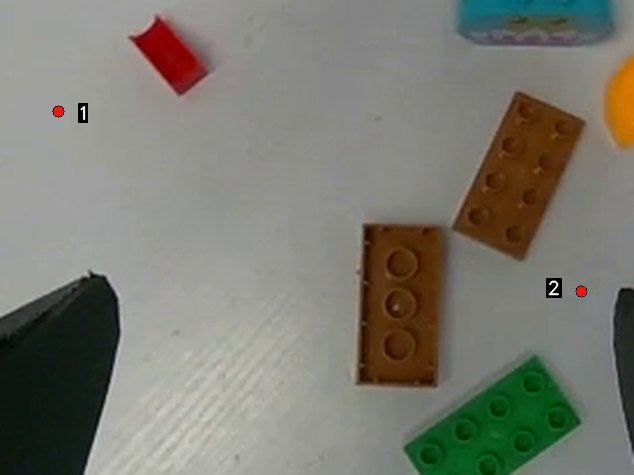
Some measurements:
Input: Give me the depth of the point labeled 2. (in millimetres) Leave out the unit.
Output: 361
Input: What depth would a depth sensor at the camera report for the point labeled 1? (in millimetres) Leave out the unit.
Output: 393
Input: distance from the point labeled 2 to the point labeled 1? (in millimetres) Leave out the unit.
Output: 233
